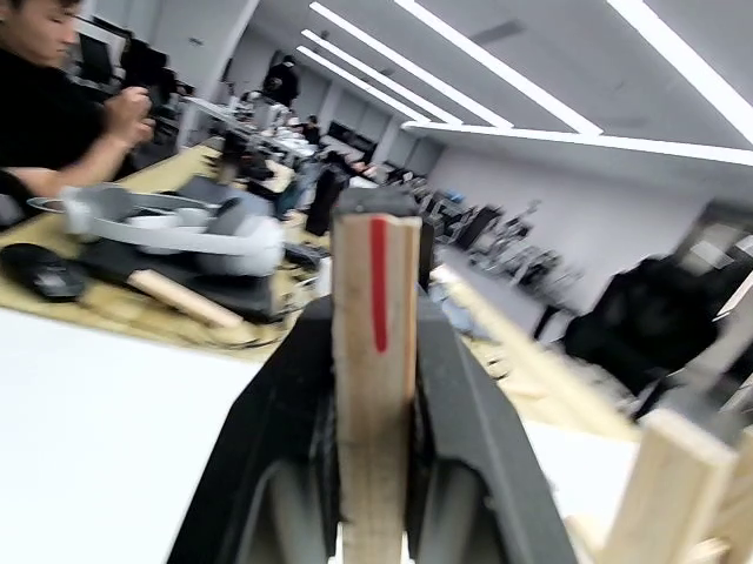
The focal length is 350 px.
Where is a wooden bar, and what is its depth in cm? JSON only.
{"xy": [373, 388], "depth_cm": 5.9}
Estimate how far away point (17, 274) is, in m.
0.417
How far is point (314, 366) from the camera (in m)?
0.065
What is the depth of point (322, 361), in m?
0.065
